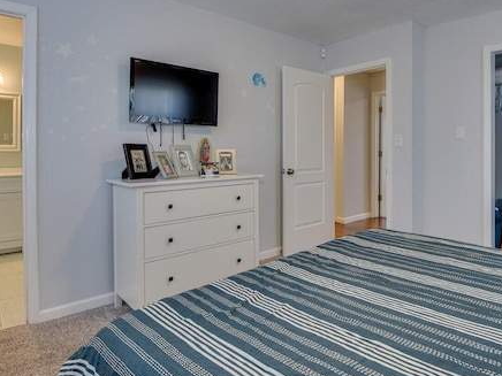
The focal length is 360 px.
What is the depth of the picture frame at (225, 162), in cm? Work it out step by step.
Edge pixels: (226, 149), (226, 174)
True size ≈ 23.2 cm
Size in the image = 174 - 149 = 25 px
Depth = focal length · true size / size in the image = 360 · 23.2 / 25 = 334.1 cm
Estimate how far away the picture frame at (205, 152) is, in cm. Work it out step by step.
Edge pixels: (206, 137), (206, 164)
True size ≈ 23.5 cm
Size in the image = 164 - 137 = 27 px
Depth = focal length · true size / size in the image = 360 · 23.5 / 27 = 313.3 cm
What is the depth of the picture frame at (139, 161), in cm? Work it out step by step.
Edge pixels: (137, 143), (137, 179)
True size ≈ 26.3 cm
Size in the image = 179 - 143 = 36 px
Depth = focal length · true size / size in the image = 360 · 26.3 / 36 = 263.0 cm
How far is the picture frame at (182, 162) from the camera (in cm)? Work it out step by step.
Edge pixels: (179, 144), (187, 177)
True size ≈ 26.7 cm
Size in the image = √((187 - 179)² + (177 - 144)²) = 34 px
Depth = focal length · true size / size in the image = 360 · 26.7 / 34 = 282.7 cm
